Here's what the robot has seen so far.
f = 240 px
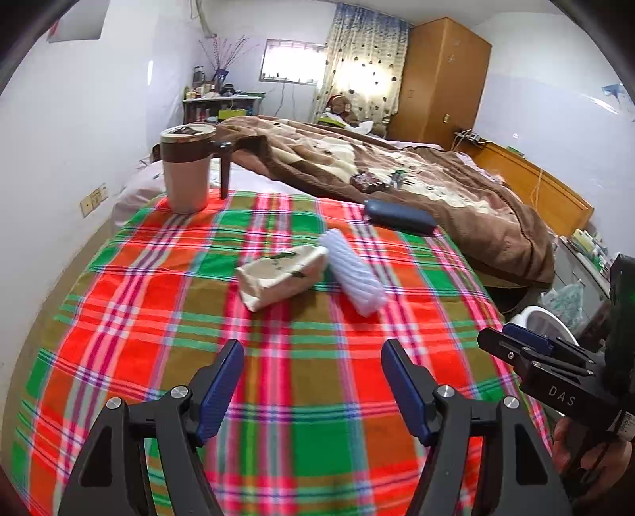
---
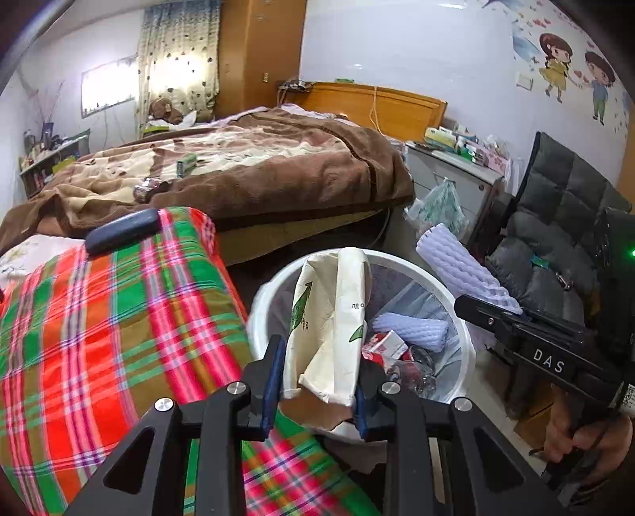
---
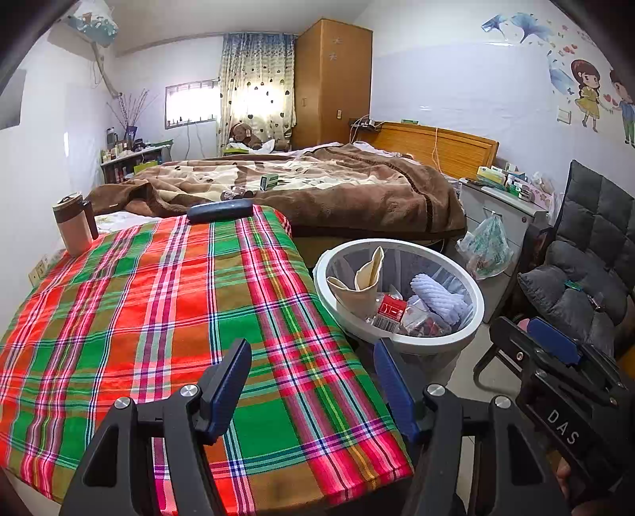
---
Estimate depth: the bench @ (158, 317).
From the viewpoint of this photo, the bench @ (158, 317) is 9.2 inches away.
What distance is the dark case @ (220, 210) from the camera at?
Seen from the camera, the dark case @ (220, 210) lies at a depth of 18.4 inches.
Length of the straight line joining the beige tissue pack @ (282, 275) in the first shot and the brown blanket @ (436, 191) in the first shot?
The estimated distance from the brown blanket @ (436, 191) in the first shot to the beige tissue pack @ (282, 275) in the first shot is 37.1 inches.
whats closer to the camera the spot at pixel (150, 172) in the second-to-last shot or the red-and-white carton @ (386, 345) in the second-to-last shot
Between the spot at pixel (150, 172) in the second-to-last shot and the red-and-white carton @ (386, 345) in the second-to-last shot, the one more in the foreground is the red-and-white carton @ (386, 345) in the second-to-last shot.
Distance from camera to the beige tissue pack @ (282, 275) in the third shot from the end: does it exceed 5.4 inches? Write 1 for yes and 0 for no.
1
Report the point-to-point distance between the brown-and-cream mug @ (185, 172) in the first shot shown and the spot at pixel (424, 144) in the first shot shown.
A straight line from the brown-and-cream mug @ (185, 172) in the first shot shown to the spot at pixel (424, 144) in the first shot shown would be 80.5 inches long.
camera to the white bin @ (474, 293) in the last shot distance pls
The range from the camera to the white bin @ (474, 293) in the last shot is 11.4 inches.
